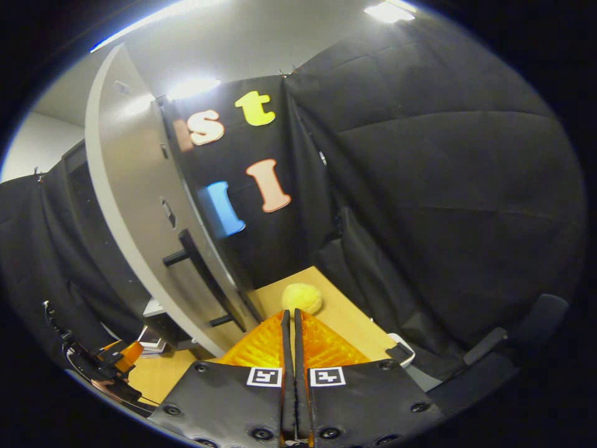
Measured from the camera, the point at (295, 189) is 1070 millimetres away.
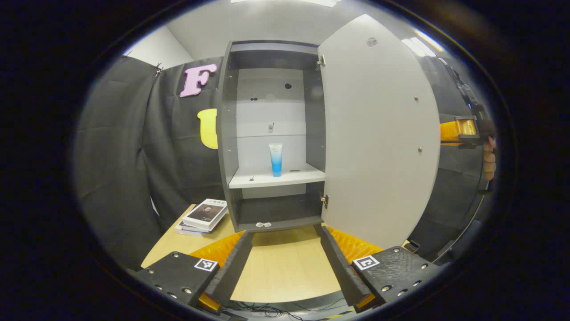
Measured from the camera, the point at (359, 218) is 327 millimetres away.
